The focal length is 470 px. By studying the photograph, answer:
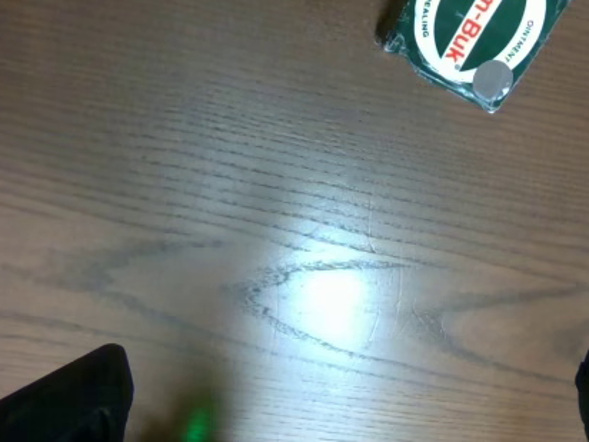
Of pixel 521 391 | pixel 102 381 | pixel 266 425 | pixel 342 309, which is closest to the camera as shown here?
pixel 102 381

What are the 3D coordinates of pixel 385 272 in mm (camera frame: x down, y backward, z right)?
(30, -270, 54)

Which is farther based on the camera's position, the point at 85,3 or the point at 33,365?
the point at 33,365

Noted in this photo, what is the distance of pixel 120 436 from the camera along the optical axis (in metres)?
0.099

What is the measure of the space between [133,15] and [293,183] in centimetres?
10.8

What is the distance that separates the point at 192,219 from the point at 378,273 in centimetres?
11.0

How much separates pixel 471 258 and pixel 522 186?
51mm

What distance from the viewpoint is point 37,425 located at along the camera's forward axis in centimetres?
7.5

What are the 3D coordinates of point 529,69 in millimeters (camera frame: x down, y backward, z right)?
(-74, -211, 114)

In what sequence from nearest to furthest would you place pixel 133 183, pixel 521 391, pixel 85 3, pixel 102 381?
1. pixel 102 381
2. pixel 85 3
3. pixel 133 183
4. pixel 521 391

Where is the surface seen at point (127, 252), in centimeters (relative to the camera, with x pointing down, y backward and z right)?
(1.8, -27.7, -9.3)

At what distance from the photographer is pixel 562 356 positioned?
0.951 ft

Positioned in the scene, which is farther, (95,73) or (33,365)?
(33,365)

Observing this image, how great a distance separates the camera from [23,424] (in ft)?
0.236

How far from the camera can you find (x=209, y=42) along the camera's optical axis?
0.723ft

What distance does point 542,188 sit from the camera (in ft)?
0.779

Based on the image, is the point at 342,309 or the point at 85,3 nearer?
the point at 85,3

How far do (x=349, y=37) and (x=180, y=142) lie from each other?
9.9cm

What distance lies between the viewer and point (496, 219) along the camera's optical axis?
248mm

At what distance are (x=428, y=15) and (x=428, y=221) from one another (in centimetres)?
11.2

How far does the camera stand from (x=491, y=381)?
11.94 inches

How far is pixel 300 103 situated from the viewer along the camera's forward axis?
22.9 cm

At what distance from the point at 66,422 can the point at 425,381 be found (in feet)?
0.882
